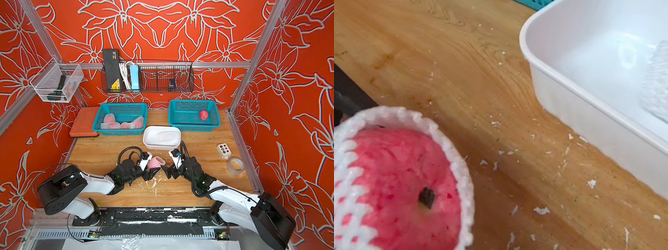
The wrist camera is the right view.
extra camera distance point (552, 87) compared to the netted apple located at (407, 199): 13.6 cm
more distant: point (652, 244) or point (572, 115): point (572, 115)
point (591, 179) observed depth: 27.3 cm
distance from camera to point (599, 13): 35.6 cm
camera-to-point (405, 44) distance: 42.5 cm
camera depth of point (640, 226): 24.4 cm
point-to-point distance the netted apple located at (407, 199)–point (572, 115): 17.3 cm
